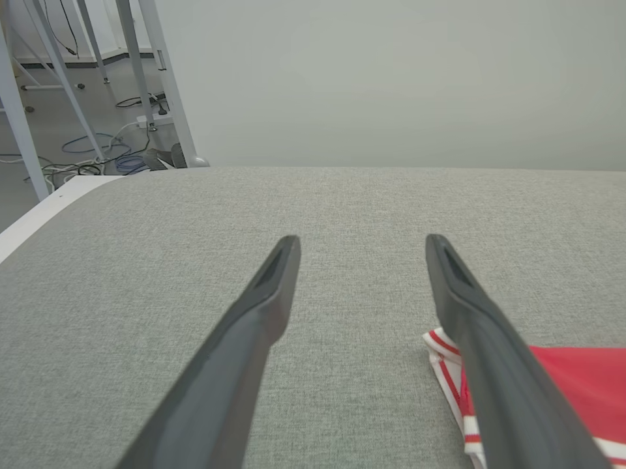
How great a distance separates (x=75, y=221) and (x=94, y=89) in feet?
7.654

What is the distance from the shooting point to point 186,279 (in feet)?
0.894

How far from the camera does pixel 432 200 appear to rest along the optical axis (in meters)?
0.339

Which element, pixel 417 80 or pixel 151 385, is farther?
pixel 417 80

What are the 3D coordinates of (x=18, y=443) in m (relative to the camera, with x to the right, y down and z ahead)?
(-0.166, 0.118, 0.190)

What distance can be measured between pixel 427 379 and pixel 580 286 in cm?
15.8

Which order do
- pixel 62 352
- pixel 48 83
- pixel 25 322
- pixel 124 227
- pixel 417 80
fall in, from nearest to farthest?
1. pixel 62 352
2. pixel 25 322
3. pixel 124 227
4. pixel 417 80
5. pixel 48 83

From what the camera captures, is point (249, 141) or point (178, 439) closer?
point (178, 439)

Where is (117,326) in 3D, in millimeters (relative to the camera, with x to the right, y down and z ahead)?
(-139, 66, 244)

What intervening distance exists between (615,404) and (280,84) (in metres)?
0.629

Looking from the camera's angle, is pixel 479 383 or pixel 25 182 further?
pixel 25 182

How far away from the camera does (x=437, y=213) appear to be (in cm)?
31.9

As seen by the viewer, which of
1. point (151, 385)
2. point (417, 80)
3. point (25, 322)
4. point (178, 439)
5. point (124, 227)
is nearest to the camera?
point (178, 439)

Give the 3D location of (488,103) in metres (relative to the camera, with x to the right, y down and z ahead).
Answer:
(0.329, -0.247, 0.550)

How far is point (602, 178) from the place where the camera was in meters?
0.387

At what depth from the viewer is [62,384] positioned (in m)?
0.215

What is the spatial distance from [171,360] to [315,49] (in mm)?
532

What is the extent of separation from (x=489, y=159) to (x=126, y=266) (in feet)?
2.127

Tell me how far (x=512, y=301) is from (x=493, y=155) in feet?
1.624

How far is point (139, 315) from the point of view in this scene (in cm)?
25.0

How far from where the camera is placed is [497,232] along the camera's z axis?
28.7 cm

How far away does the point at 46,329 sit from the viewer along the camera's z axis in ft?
0.821

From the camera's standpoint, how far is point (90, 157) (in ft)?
4.510
